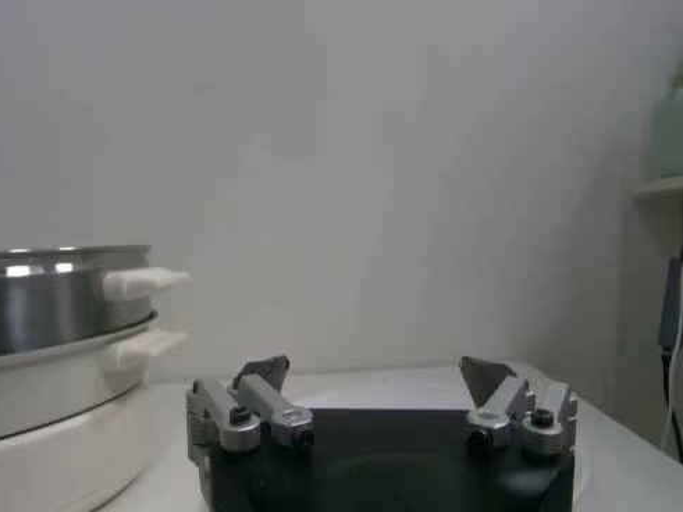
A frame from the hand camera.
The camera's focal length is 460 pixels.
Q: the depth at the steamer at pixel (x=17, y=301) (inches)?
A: 13.2 inches
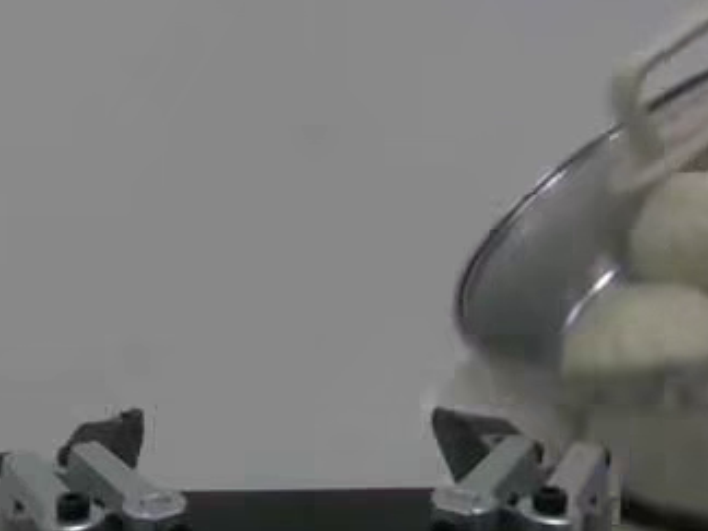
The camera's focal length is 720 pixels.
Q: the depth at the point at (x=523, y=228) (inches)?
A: 16.9 inches
